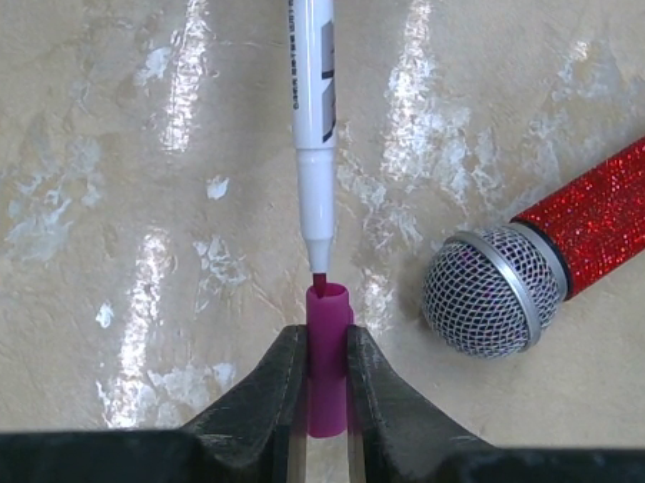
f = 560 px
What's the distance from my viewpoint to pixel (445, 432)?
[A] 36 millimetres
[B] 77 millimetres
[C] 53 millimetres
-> B
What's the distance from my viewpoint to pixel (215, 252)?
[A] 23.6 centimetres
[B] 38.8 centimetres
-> A
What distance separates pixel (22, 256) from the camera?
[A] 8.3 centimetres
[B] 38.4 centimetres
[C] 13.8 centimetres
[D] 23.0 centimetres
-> D
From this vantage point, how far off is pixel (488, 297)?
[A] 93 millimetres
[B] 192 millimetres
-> B
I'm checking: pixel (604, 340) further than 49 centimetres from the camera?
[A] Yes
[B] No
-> B
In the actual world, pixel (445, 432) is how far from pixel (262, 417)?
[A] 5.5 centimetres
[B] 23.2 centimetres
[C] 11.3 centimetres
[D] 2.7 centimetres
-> D
